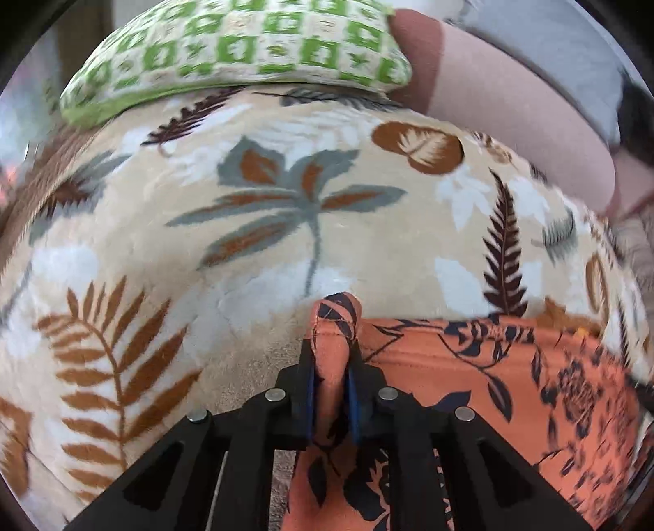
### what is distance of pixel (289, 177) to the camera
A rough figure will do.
19 cm

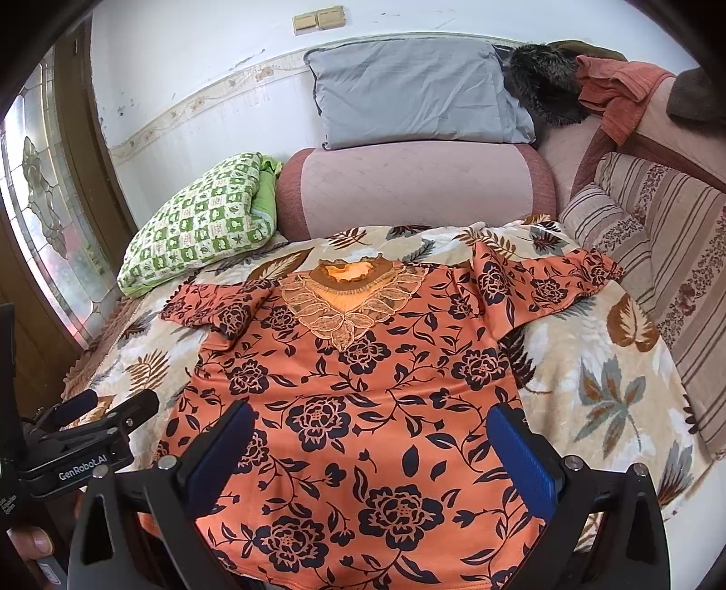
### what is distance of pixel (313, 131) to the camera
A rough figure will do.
79 cm

